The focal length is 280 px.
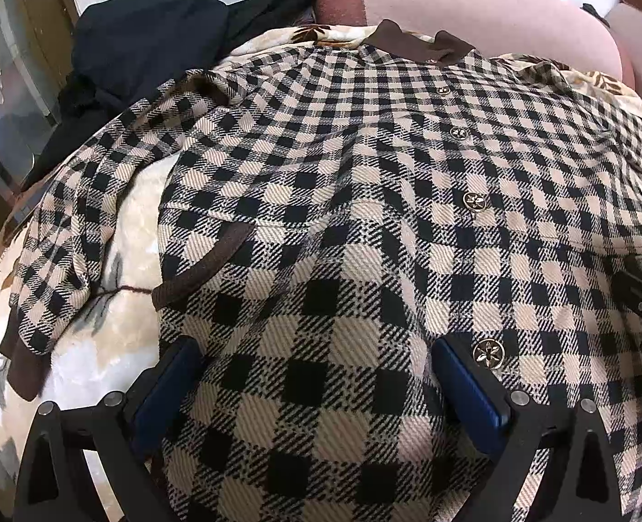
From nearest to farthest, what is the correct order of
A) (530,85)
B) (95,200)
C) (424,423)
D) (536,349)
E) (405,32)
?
1. (424,423)
2. (536,349)
3. (95,200)
4. (530,85)
5. (405,32)

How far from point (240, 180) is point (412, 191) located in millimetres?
101

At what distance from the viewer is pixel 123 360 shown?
11.7 centimetres

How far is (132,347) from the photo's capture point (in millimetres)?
121

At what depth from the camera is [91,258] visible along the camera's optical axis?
14.5 cm

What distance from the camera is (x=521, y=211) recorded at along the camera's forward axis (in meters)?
0.14

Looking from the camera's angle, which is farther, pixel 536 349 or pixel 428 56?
pixel 428 56

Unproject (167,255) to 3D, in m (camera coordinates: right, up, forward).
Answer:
(-0.077, 0.003, 0.127)

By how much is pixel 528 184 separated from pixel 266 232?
6.68 inches

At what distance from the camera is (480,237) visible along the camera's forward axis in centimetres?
13.4

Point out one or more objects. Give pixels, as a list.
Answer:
- checked jacket (364, 170)

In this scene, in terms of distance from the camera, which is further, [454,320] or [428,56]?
[428,56]

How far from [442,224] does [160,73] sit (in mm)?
395

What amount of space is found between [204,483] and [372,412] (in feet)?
0.21

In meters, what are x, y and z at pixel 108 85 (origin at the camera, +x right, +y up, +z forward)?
(-0.308, 0.254, 0.262)

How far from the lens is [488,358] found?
0.10m

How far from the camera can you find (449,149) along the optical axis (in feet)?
0.56

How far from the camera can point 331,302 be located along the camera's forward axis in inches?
3.62
